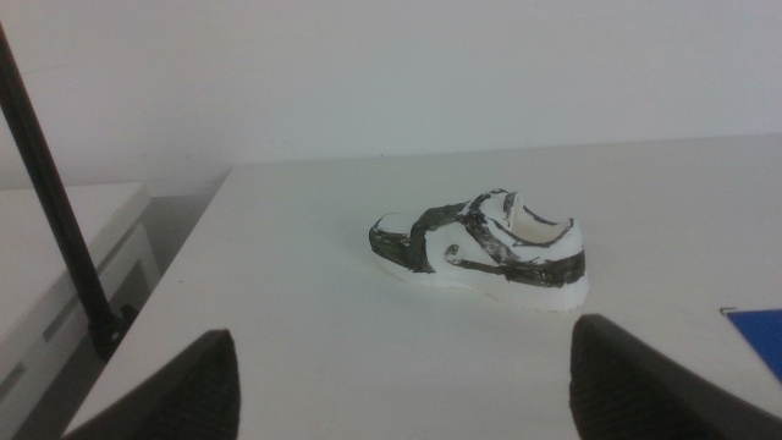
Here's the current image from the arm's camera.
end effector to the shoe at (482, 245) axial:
249 mm
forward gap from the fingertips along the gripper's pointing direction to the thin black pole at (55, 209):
277 mm
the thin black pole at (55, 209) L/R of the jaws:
left
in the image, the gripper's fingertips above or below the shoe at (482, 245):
below
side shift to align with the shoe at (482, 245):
59 mm right
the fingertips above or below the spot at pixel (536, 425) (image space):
above
